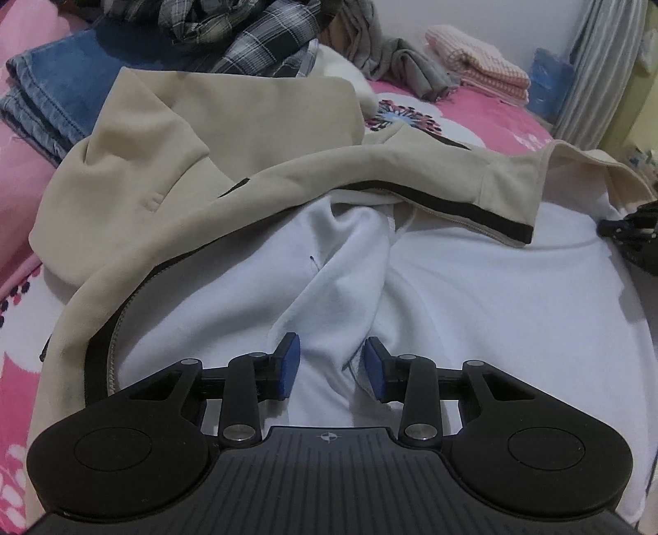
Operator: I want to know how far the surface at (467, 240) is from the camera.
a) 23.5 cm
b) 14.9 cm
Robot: a
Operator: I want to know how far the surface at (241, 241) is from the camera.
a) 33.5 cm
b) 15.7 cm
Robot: b
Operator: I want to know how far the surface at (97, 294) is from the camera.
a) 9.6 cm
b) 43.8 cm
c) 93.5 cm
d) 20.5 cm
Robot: a
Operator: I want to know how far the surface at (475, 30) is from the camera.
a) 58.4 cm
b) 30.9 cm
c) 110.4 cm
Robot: c
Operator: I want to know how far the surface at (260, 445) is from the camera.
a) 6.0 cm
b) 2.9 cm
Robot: a
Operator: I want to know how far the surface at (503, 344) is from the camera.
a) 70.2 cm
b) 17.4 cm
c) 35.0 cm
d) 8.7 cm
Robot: b
